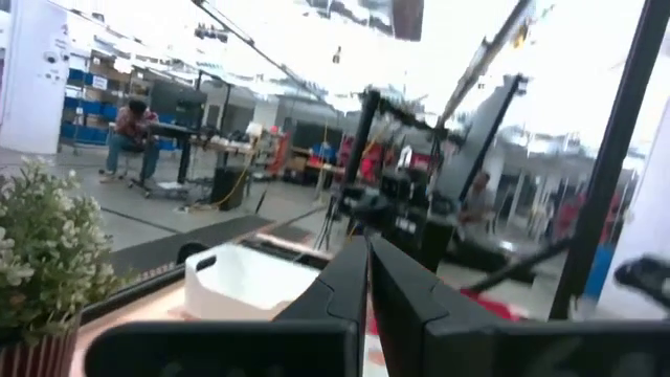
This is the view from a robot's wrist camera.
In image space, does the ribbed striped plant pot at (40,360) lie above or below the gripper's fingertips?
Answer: In the picture, the ribbed striped plant pot at (40,360) is below the gripper's fingertips.
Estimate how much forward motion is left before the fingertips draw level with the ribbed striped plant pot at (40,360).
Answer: Measured along the approach axis, the fingertips are short of the ribbed striped plant pot by 9.0 cm.
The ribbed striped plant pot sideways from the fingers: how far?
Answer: The arm's lateral step to align the jaws with the ribbed striped plant pot is 22.6 cm to the left.
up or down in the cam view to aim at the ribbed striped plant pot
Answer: To face the ribbed striped plant pot head-on, the arm should shift in its camera frame down.
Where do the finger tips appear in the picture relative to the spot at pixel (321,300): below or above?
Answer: The finger tips appear above the spot at pixel (321,300) in the picture.
